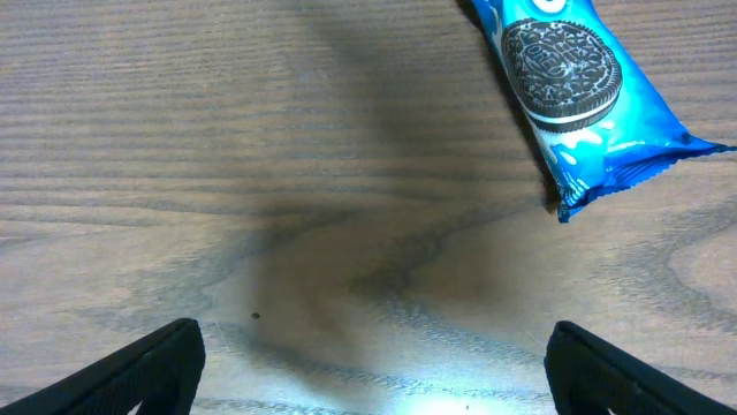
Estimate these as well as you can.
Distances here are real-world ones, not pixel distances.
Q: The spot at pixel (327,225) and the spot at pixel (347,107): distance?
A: About 5.5 centimetres.
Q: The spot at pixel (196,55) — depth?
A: About 18.0 centimetres.
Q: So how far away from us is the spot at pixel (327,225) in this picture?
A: About 16.5 centimetres.
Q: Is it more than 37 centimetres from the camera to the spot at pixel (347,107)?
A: No.
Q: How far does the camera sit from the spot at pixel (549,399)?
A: About 15.1 centimetres.
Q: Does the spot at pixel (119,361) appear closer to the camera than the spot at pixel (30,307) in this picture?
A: Yes.
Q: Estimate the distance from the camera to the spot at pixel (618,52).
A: About 12.7 centimetres.
